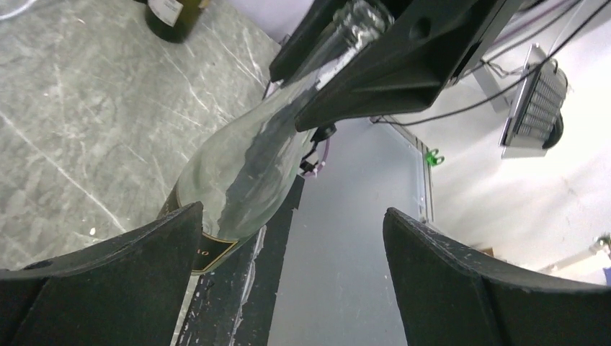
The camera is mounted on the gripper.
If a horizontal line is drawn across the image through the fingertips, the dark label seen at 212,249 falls below it.
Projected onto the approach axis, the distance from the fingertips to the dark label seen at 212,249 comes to 3 cm.
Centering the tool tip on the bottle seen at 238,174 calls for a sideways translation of 4 cm left.
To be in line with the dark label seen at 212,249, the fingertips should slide 7 cm left.
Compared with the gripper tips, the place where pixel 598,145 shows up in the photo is higher.
